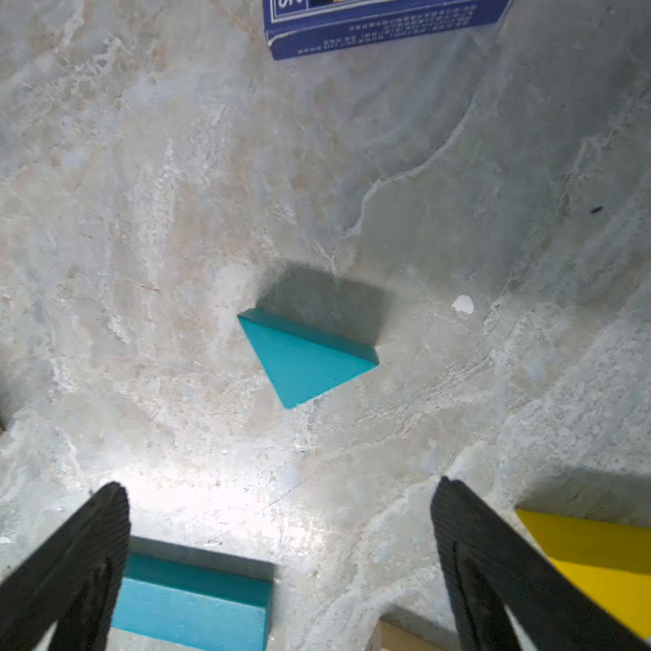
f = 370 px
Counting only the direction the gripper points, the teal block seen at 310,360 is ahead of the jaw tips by 6.2cm.
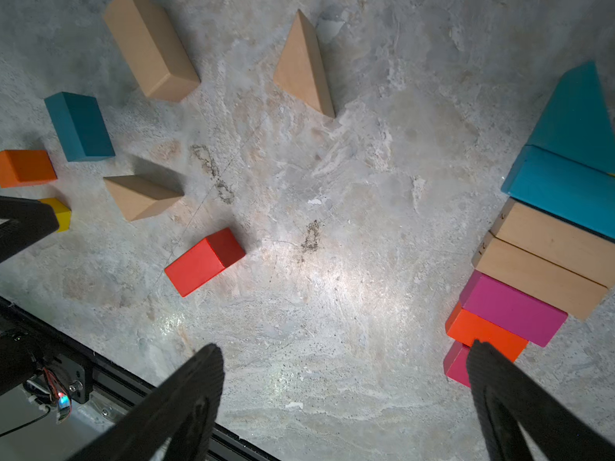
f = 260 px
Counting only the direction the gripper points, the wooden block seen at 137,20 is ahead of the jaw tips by 16.5cm.
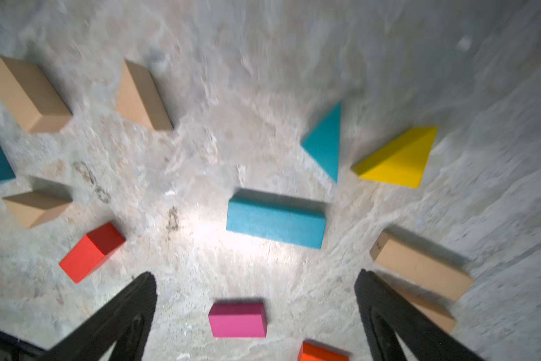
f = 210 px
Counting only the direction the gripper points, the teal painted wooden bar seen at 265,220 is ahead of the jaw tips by 9.2cm.
